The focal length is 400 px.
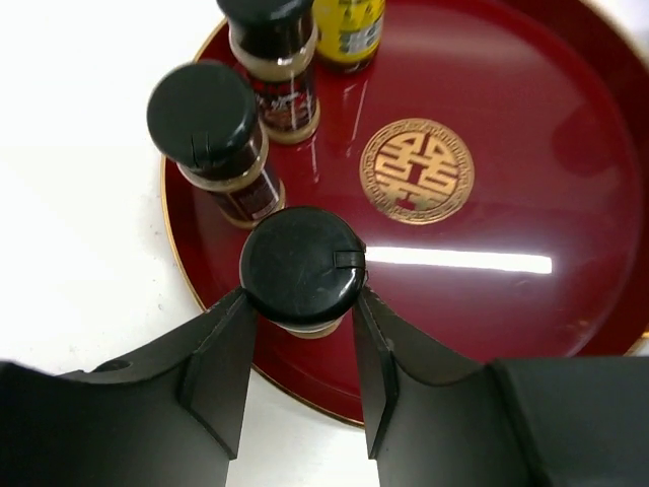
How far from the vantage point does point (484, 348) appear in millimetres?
225

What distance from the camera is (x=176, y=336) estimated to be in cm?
9.4

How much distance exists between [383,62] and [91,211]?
0.700 feet

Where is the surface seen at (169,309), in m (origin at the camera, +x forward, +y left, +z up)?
(0.235, 0.088, -0.036)

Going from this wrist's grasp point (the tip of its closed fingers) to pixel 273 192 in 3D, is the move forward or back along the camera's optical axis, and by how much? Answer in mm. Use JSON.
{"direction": "forward", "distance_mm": 62}

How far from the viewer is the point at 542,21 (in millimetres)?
265

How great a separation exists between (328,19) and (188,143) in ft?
0.426

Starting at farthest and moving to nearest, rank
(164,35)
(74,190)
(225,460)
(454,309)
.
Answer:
(164,35)
(74,190)
(454,309)
(225,460)

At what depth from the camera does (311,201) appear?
244 mm

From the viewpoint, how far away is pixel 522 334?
0.741 ft

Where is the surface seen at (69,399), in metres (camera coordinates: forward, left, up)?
(0.042, 0.026, -0.016)

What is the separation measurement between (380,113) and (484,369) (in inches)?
9.56

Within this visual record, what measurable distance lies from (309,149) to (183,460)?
20.8 centimetres

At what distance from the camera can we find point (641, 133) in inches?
9.64

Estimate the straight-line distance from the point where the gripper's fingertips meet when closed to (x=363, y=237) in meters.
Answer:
0.099

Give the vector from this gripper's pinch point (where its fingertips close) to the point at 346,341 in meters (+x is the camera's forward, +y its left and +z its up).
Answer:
(0.078, -0.022, -0.036)

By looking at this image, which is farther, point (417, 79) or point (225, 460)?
point (417, 79)

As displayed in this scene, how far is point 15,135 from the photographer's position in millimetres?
259

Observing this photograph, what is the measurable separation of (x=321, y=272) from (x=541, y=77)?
0.233 meters

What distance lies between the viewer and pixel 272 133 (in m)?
0.242

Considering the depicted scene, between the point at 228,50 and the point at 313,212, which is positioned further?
the point at 228,50

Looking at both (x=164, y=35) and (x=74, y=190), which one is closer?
(x=74, y=190)

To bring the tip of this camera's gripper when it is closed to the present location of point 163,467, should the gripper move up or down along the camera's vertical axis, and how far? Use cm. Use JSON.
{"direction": "down", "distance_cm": 1.9}

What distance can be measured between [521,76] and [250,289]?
243mm

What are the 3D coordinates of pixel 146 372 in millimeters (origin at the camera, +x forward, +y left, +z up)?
(69, 30, -22)

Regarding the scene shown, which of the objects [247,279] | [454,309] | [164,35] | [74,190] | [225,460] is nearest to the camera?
[225,460]

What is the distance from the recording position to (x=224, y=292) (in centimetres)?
23.0
